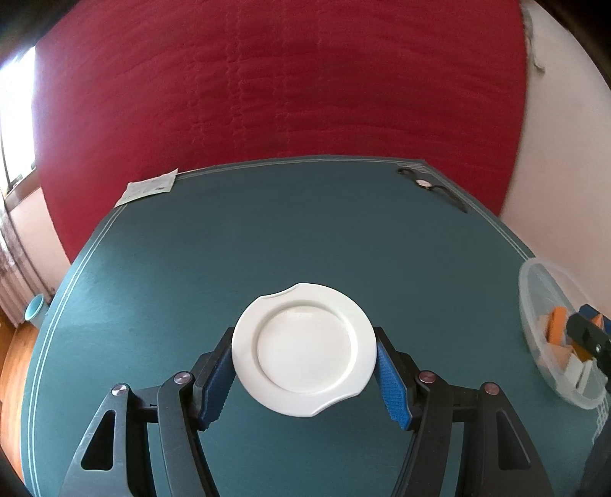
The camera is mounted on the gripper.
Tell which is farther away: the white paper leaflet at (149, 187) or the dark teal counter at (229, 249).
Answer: the white paper leaflet
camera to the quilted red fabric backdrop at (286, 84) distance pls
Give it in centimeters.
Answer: approx. 40.1 cm
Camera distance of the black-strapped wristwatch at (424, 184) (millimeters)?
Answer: approx. 401 mm
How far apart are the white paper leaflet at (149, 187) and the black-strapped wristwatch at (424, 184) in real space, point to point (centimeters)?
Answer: approx. 56.8 cm
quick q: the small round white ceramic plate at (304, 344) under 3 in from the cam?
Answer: no
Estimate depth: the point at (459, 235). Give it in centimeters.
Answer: approx. 29.5 cm
